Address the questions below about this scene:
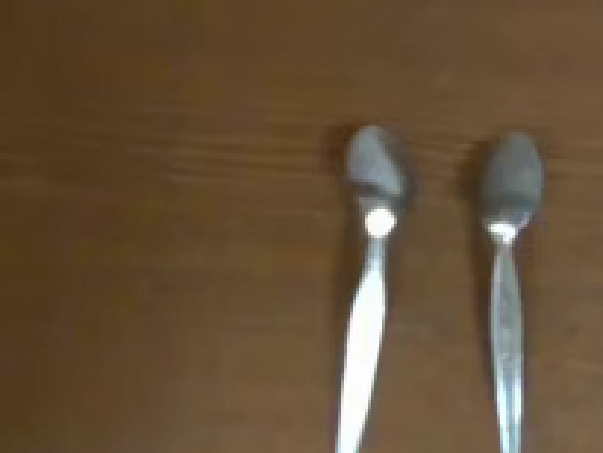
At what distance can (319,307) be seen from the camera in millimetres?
405

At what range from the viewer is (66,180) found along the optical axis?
0.432 meters

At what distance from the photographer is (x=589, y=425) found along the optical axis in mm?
377

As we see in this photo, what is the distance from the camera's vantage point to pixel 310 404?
1.326 feet

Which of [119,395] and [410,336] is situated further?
[119,395]

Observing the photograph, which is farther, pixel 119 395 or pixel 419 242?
pixel 119 395

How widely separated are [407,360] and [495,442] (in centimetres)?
4.9

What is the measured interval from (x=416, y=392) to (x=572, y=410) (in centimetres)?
6.4

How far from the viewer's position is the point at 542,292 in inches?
15.06

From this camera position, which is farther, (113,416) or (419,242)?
(113,416)

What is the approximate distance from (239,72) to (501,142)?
117 mm

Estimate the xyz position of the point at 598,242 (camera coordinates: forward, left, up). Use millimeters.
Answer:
(378, -121, -7)

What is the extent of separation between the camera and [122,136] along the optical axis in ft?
1.402

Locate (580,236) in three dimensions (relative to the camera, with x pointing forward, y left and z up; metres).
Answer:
(0.379, -0.114, -0.004)

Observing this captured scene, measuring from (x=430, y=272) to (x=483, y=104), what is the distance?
7.3 cm

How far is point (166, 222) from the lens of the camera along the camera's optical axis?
1.382ft

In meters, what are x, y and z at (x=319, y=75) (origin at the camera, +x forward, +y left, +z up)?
(0.408, -0.008, 0.065)

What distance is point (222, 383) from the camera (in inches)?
16.27

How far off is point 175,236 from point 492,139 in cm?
14.1

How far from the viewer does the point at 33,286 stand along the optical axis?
43.4 centimetres

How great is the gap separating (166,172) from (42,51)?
78 millimetres
